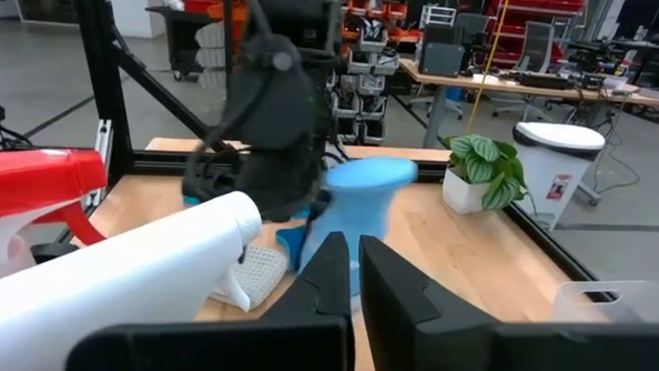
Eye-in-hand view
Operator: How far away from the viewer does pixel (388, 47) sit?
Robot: It's roughly 2292mm from the lens.
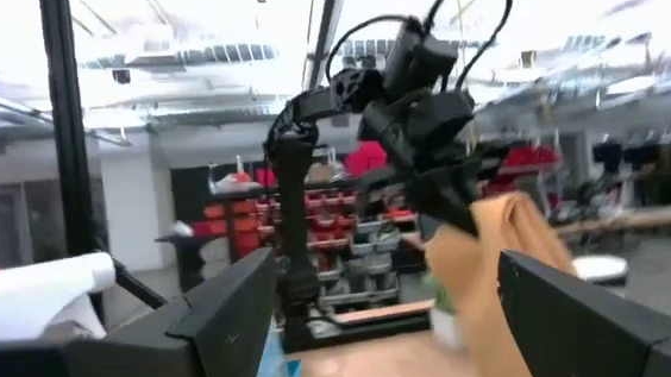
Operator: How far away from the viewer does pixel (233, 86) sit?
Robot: It's roughly 4831mm from the lens.
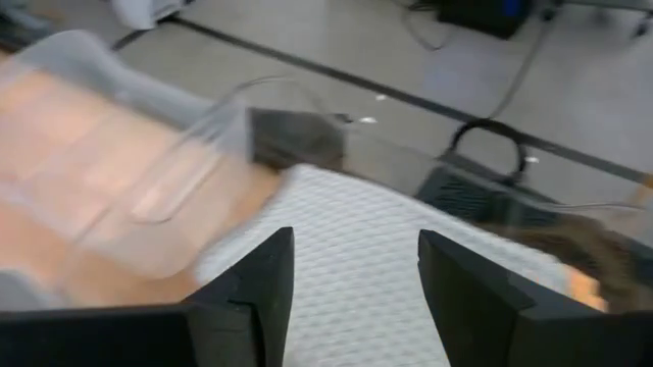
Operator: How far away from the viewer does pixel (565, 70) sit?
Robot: It's roughly 1755mm from the lens.
